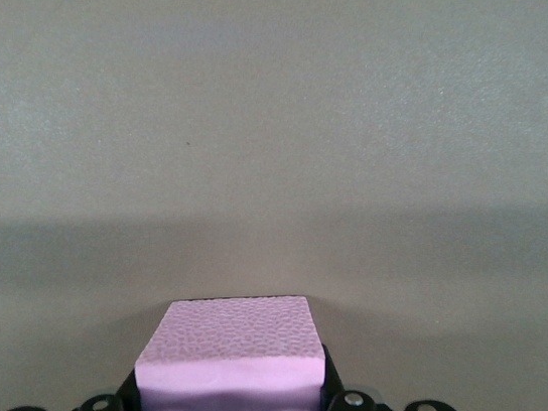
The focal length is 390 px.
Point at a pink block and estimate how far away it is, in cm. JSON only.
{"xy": [231, 370], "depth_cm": 11.8}
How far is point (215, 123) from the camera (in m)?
0.172
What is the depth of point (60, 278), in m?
0.181
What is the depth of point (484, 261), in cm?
18.0
